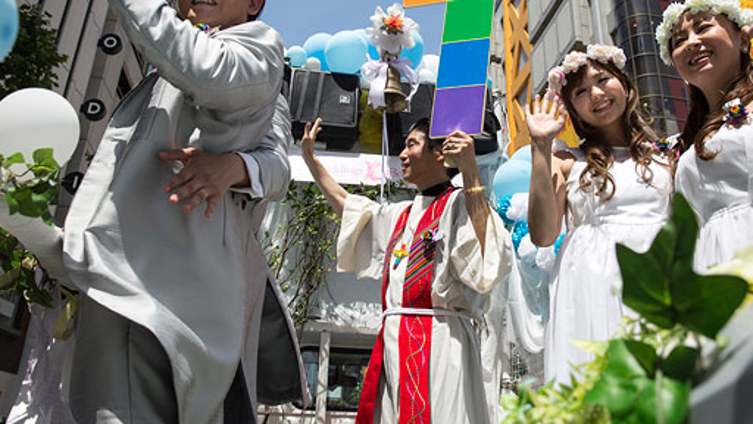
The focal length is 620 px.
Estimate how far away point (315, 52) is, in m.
5.883
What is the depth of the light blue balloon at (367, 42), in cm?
584.8
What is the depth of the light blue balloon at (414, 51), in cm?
527.0
